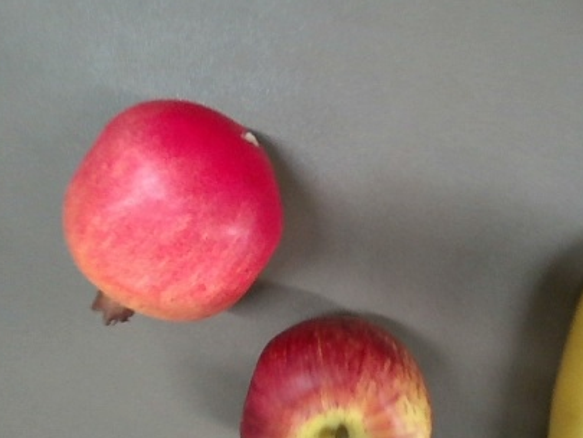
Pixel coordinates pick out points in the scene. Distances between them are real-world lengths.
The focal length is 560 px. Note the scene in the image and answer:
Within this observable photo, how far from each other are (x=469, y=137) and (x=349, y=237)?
6.6cm

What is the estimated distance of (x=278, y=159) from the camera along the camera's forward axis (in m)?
0.24

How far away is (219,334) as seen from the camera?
25.6 cm

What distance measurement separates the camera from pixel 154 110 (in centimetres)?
18.9

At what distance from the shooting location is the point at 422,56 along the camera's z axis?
0.765 ft

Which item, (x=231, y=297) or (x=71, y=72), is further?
(x=71, y=72)

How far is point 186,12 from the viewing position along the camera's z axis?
243 millimetres

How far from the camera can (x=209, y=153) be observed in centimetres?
18.3

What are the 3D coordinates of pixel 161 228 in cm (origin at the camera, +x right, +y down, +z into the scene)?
(-4.0, 0.3, 17.9)

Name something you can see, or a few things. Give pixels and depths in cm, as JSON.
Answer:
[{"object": "apple", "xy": [336, 415], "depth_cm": 18.9}]

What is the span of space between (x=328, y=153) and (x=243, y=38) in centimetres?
5.9

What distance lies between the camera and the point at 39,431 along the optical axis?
27.1 cm

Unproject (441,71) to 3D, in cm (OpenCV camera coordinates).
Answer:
(6.2, -6.1, 23.3)

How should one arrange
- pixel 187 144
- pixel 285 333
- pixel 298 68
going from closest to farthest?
1. pixel 187 144
2. pixel 285 333
3. pixel 298 68

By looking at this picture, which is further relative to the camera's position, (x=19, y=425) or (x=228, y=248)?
(x=19, y=425)

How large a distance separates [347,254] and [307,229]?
0.02 metres

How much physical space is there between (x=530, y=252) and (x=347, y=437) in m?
0.11

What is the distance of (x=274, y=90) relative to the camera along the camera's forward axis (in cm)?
24.2
